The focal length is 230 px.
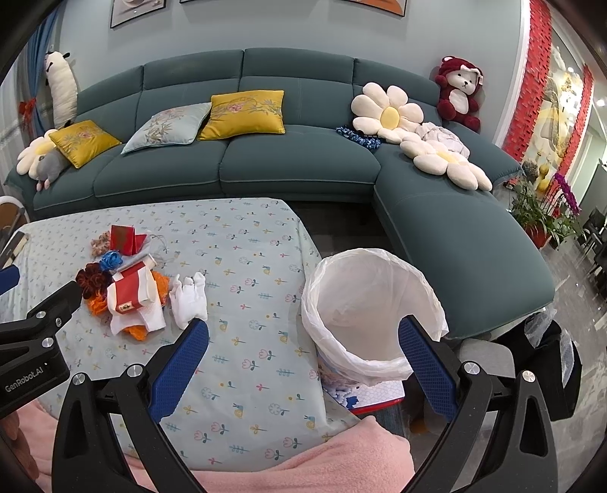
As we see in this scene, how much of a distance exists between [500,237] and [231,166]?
1.102 meters

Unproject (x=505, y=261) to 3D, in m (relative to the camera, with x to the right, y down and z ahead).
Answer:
(0.675, 0.023, 0.581)

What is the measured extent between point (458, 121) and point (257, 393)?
201.4cm

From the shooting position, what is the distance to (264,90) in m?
1.087

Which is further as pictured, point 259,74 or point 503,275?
point 259,74

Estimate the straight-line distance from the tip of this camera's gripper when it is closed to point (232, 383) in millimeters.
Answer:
239

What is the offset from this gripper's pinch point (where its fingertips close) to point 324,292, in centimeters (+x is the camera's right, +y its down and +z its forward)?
(3.7, 3.6, 32.6)

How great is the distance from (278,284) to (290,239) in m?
0.120

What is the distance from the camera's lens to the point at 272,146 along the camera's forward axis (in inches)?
36.87

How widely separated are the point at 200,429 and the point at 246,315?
0.656ft

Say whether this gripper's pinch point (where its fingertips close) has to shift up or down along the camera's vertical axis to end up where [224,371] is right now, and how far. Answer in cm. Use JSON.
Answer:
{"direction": "down", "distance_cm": 13.2}

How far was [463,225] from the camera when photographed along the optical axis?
0.668 meters

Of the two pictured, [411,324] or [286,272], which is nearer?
[411,324]

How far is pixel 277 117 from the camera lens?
102.0 cm

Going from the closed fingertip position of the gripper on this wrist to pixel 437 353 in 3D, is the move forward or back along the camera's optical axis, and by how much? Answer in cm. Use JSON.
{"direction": "back", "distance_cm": 5.1}

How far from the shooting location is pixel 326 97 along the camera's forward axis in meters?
1.212

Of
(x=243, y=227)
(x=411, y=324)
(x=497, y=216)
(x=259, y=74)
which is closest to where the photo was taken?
(x=411, y=324)

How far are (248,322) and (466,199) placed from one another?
0.922m

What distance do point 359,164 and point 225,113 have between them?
70.7 centimetres

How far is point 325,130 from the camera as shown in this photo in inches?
45.98

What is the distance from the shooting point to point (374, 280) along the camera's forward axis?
0.497 m

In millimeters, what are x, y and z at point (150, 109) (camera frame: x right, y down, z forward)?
(-995, -935, 1052)

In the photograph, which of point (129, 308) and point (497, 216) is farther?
point (497, 216)

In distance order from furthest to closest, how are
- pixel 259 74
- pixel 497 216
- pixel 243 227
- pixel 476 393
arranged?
1. pixel 259 74
2. pixel 497 216
3. pixel 243 227
4. pixel 476 393

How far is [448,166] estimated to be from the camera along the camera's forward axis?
0.861 meters

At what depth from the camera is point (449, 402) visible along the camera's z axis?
6.1 cm

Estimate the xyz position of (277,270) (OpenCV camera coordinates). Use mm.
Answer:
(-51, 30, 438)
